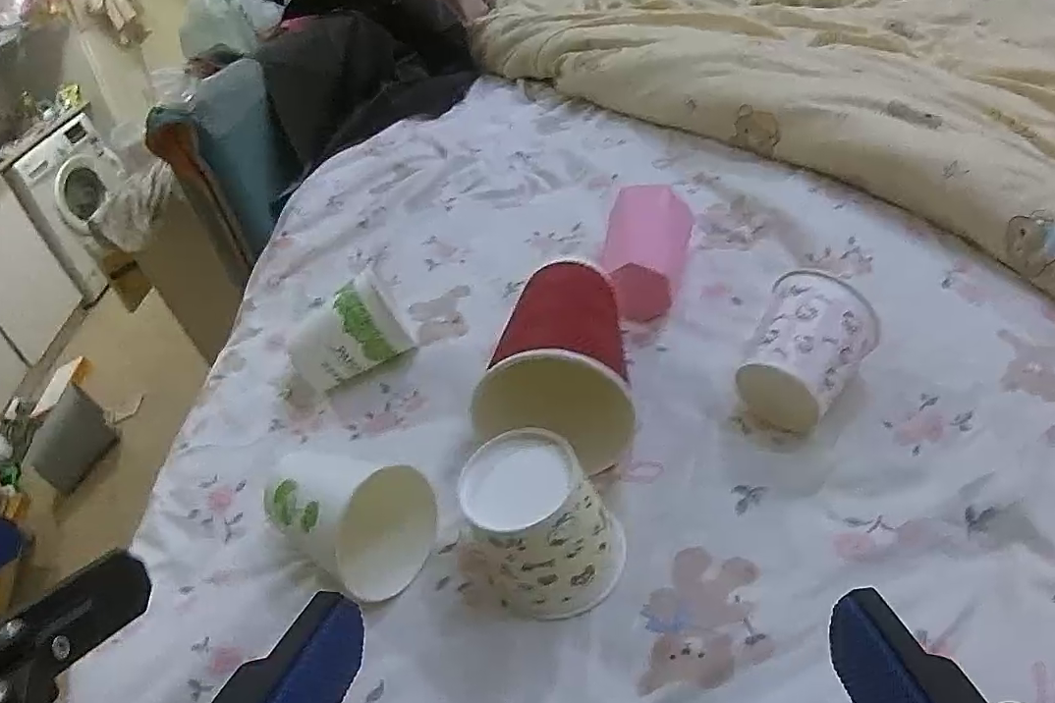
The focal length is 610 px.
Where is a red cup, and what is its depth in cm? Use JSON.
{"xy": [557, 365], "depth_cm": 29.0}
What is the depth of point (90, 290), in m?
2.006
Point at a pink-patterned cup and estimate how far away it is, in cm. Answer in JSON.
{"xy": [807, 351], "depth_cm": 30.0}
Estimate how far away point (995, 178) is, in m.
0.356
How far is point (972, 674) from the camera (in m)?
0.210
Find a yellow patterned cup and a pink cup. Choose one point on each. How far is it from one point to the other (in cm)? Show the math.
Yellow patterned cup: pixel (537, 527), depth ≈ 24.1 cm
Pink cup: pixel (645, 252), depth ≈ 39.9 cm
Gap across the image ≈ 16.9 cm
Depth gap = 39.9 - 24.1 = 15.8 cm
Straight-line distance = √(gap across the image² + depth gap²) = √(16.9² + 15.8²) = 23.1 cm
